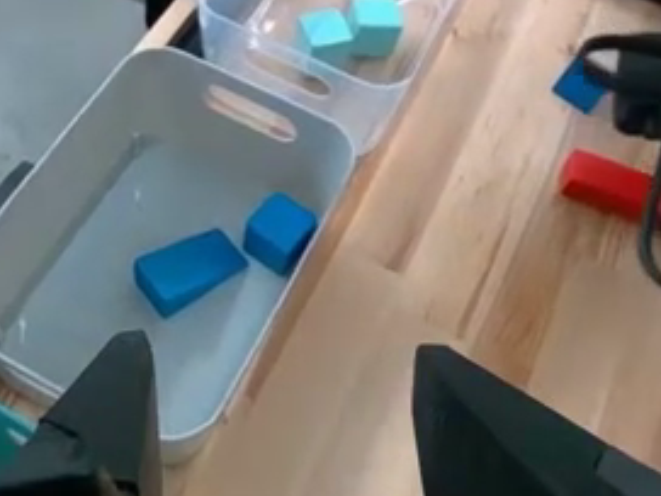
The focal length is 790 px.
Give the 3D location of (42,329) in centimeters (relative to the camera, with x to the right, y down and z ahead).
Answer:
(-15.6, 4.4, 41.5)

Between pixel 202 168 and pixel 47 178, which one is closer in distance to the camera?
pixel 47 178

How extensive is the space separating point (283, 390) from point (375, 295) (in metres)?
0.082

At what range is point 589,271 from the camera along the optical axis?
501 millimetres

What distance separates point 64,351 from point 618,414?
1.018 feet

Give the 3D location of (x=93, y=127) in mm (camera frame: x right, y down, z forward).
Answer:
(-129, -65, 419)

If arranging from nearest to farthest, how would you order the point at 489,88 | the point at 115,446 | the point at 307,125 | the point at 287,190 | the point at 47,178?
1. the point at 115,446
2. the point at 47,178
3. the point at 307,125
4. the point at 287,190
5. the point at 489,88

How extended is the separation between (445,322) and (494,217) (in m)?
0.084

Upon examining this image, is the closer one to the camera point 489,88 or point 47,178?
point 47,178

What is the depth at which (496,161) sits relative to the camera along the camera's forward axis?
0.532 meters

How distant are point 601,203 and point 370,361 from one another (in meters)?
0.195

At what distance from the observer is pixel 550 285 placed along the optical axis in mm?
491

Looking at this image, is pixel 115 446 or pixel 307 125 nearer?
pixel 115 446

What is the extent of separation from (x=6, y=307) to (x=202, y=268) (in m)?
0.107

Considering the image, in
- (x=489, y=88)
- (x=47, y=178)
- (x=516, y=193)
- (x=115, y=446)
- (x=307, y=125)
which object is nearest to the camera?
(x=115, y=446)

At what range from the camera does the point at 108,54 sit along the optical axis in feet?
5.161

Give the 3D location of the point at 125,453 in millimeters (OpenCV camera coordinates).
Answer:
(-18, 18, 69)

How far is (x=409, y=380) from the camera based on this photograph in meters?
0.444

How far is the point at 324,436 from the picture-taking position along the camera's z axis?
42.0 cm

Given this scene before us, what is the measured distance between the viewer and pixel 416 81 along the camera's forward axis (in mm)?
554

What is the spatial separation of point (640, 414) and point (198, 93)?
31.1 cm

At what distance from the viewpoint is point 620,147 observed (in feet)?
1.824

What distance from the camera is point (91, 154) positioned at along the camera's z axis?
431mm
